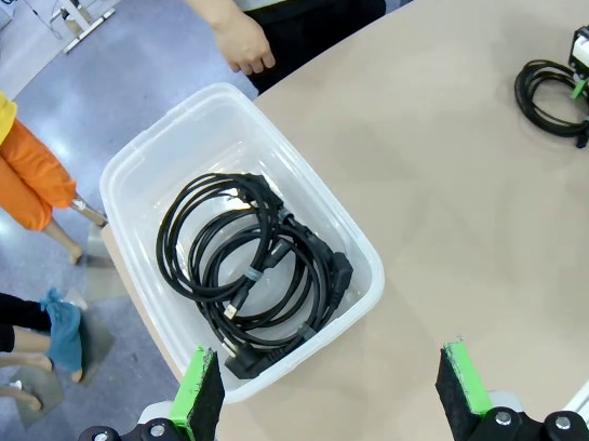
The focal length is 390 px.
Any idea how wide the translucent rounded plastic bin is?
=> 8.4in
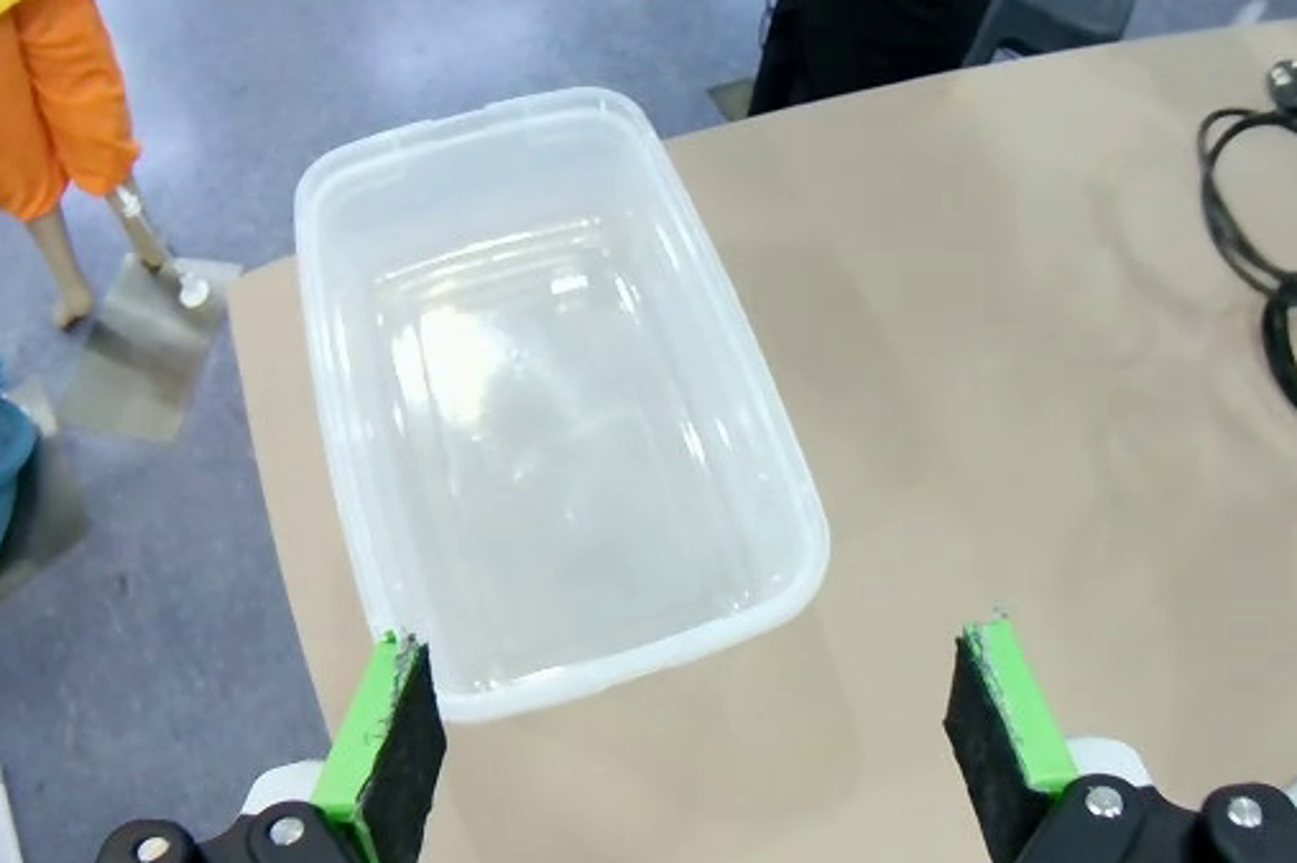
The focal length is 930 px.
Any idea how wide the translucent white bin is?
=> 8.4in
